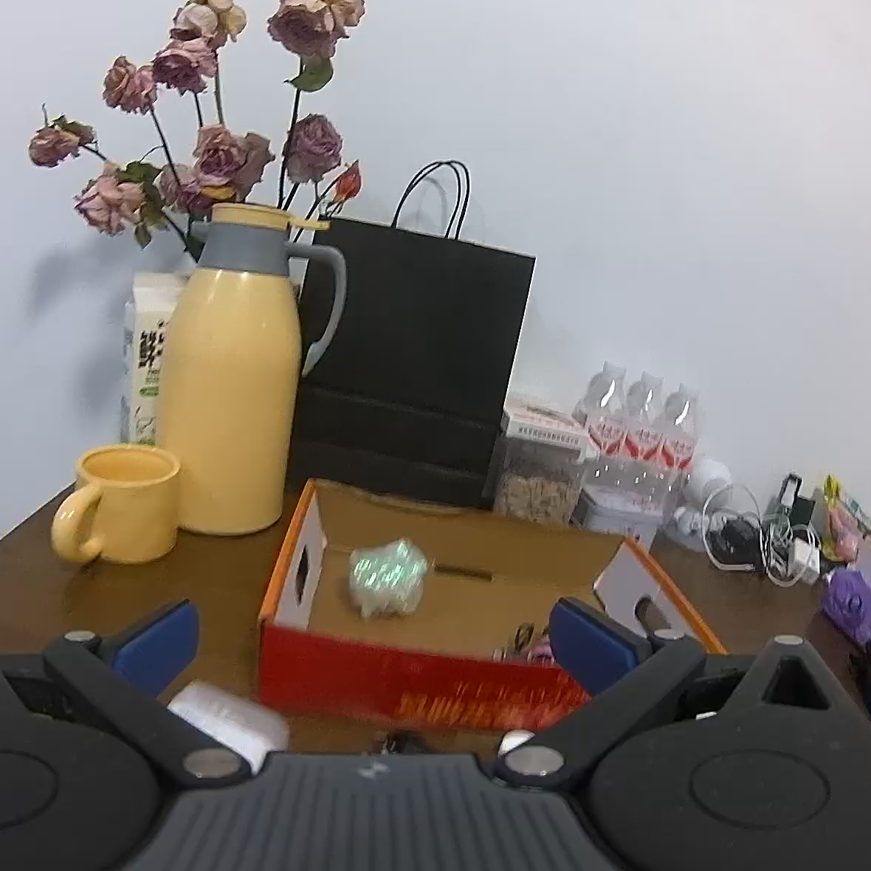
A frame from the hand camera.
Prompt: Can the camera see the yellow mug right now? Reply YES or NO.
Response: YES

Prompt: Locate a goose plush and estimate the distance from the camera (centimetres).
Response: goose plush not found

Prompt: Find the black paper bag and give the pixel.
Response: 416,372

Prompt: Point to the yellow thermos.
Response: 232,409

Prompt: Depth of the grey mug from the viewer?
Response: not in this picture

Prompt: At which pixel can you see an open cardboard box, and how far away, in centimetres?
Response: 416,682, 30.8 cm

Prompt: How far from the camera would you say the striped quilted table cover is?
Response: not in this picture

